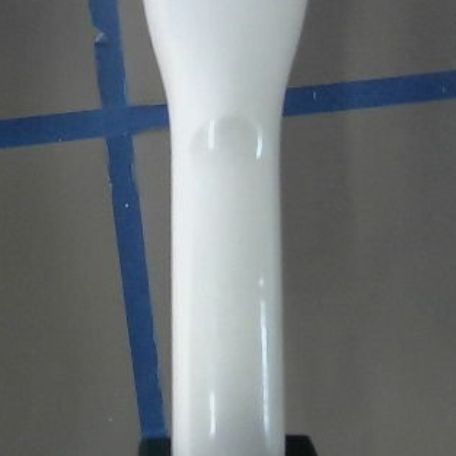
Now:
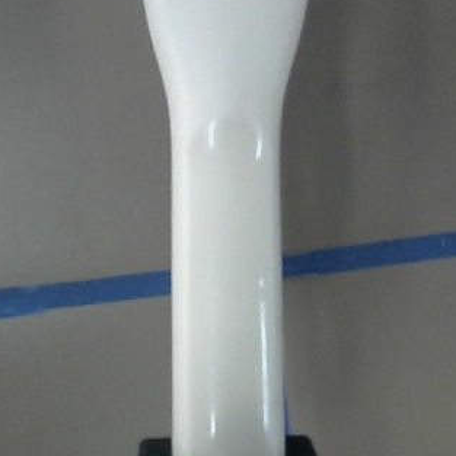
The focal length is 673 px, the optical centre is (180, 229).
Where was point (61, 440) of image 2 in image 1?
out of view
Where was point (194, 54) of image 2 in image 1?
moved
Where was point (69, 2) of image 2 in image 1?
out of view
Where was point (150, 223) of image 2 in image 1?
out of view
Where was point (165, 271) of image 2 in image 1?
[12, 120]
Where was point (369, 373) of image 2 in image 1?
hidden
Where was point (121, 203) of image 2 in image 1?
out of view
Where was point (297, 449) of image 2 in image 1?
on the gripper
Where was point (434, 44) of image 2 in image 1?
out of view
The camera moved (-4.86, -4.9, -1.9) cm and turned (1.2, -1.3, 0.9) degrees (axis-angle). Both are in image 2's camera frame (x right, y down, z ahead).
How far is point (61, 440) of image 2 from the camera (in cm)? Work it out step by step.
Same point in image 1: out of view, so can't triangulate
Depth ≈ 26.8 cm
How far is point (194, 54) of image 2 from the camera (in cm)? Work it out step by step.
Same point in image 1: it moved, so can't triangulate
Depth ≈ 16.4 cm
